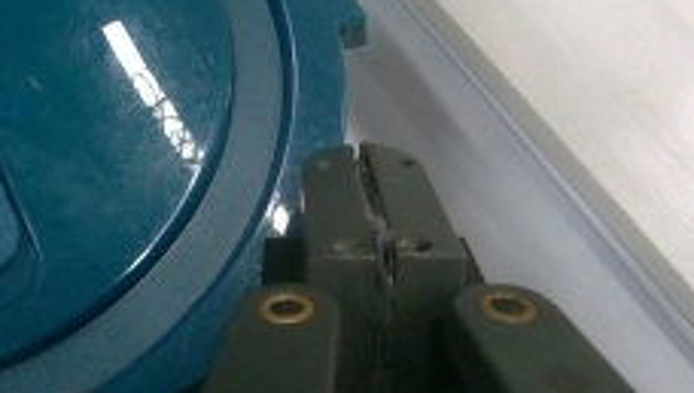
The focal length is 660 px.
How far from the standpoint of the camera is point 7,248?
9.4cm

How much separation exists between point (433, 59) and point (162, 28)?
0.370ft

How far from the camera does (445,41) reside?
20.7cm

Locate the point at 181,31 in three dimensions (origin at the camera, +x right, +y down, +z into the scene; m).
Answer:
(-0.029, -0.029, 0.114)

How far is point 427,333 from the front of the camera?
8.0 centimetres

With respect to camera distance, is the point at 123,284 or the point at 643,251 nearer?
the point at 123,284

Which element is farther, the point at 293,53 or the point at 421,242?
the point at 293,53

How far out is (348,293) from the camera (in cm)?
7.9

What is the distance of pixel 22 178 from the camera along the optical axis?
0.10 metres

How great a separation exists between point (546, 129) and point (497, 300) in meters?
0.13

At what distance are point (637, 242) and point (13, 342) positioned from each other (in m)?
0.16

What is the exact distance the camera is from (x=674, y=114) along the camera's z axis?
202 millimetres

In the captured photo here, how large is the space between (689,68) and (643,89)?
1.9 cm

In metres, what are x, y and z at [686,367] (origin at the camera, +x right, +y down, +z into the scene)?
(0.091, 0.046, 0.187)

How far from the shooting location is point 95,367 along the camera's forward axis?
85 millimetres

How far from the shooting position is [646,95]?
0.666 ft

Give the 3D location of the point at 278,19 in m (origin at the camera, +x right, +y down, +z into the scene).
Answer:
(-0.013, -0.033, 0.120)

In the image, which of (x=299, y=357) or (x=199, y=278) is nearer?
(x=299, y=357)

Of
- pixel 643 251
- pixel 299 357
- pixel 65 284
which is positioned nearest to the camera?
pixel 299 357

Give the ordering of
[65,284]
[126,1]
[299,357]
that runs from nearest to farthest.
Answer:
[299,357], [65,284], [126,1]

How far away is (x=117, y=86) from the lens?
0.352 ft

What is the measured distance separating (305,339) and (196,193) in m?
0.04

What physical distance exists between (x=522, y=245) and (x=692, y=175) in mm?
53
